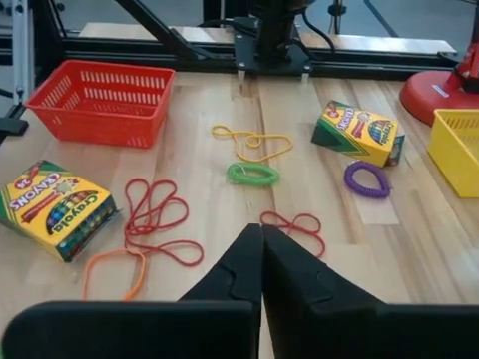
- If you ran np.fliplr on the photo, which side would the yellow-and-green crayon box at (360, 134) appear on, right or left? Answer in JSON.
- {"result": "left"}
- After a horizontal flip of this frame, like a selfie preview, where would the red basket at (99, 103) appear: left or right? Answer in JSON.
- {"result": "right"}
